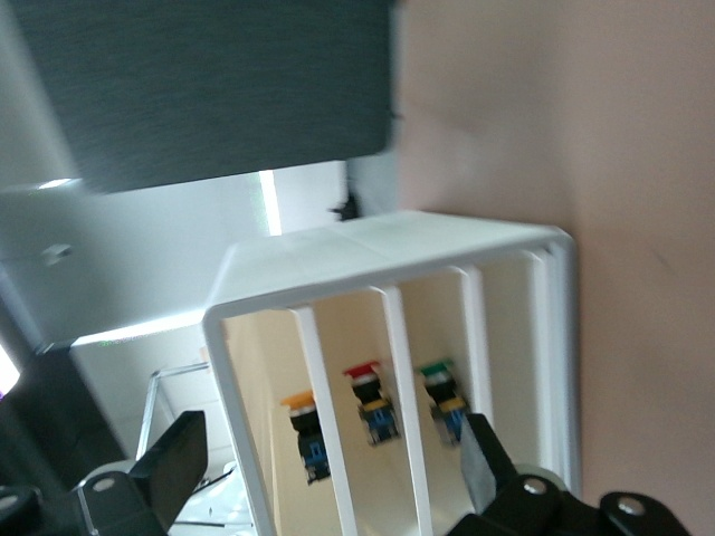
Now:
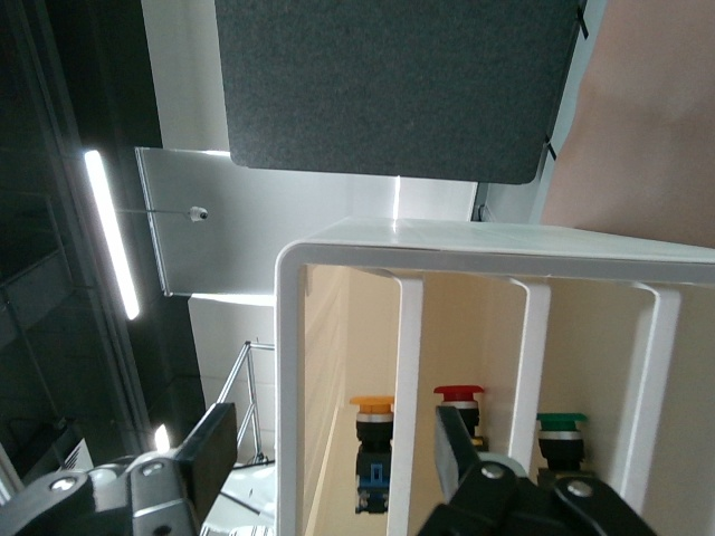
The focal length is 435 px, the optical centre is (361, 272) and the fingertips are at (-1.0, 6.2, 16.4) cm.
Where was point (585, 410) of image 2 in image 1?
[448, 352]
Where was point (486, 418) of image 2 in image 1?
[386, 381]
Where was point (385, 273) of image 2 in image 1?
[282, 308]
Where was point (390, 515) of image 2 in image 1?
[333, 476]
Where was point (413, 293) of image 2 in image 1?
[306, 316]
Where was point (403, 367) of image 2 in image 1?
[312, 369]
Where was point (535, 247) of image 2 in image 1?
[382, 258]
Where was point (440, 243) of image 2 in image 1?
[317, 275]
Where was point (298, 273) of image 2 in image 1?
[218, 327]
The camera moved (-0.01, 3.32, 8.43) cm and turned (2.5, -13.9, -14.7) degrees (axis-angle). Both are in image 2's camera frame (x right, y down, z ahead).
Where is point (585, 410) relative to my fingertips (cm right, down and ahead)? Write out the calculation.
Match in image 1: (448, 352)
Lens distortion: small
Corrected for the turn = (448, 352) rotated by (-2.5, 13.9, 14.7) degrees = (537, 414)
Parallax in x = 537 - 585 = -48 px
Pixels from centre = 537 - 361 = 176 px
Depth = (focal length * move right - pixels from centre * move ahead) / parallax = (435 * (-0.01) - 176 * 8.43) / (-48) = (-4.35 - 1483.68) / (-48) = -1488.03 / (-48) = 31.0 cm
Right of the camera: about 16.2 cm
Down from the camera: about 10.0 cm
Offset = (right, down, depth) - fingertips = (16.2, 10.0, 31.0) - (-1.0, 6.2, 16.4) = (17.2, 3.8, 14.6) cm
Would closing now pinch that exact spot? no
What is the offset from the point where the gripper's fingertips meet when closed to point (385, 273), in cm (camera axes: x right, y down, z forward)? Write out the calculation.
Match in image 1: (282, 308)
Lens distortion: small
Corrected for the turn = (282, 308) rotated by (-2.5, 13.9, 14.7) degrees = (378, 319)
Parallax in y = 319 - 273 = 46 px
Pixels from centre = 319 - 272 = 47 px
Depth = (focal length * move down - pixels from centre * move ahead) / parallax = (435 * 3.32 - 47 * 8.43) / 46 = (1444.2 - 396.21) / 46 = 1047.99 / 46 = 22.8 cm
Right of the camera = (x - centre x) * depth / focal length = (385 - 361) * 22.8 / 435 = 1.3 cm
Down from the camera = (y - centre y) * depth / focal length = (273 - 272) * 22.8 / 435 = 0.1 cm
Offset = (right, down, depth) - fingertips = (1.3, 0.1, 22.8) - (-1.0, 6.2, 16.4) = (2.3, -6.1, 6.4) cm
Would closing now pinch that exact spot? no
